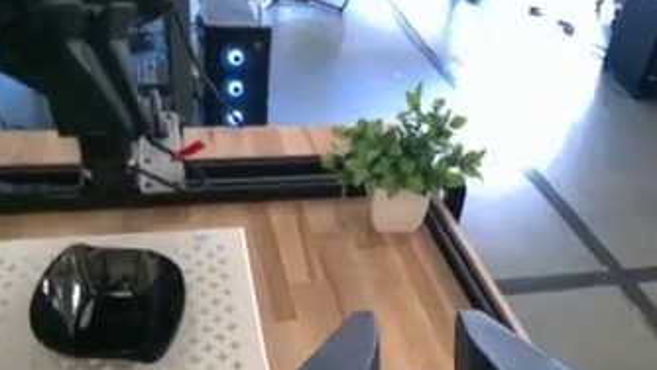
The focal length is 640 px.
Could you tell me how far apart the spot at pixel column 506, row 26 and the small green plant near column 404, row 152 really are? [metres] Straight line: 3.84 metres.
If I drew a straight line from the spot at pixel column 534, row 187 to the spot at pixel column 604, row 20, how long would it be? [metres] Roughly 2.29 metres.
am i right that the small green plant near column 404, row 152 is further from camera than the spot at pixel column 506, row 26 no
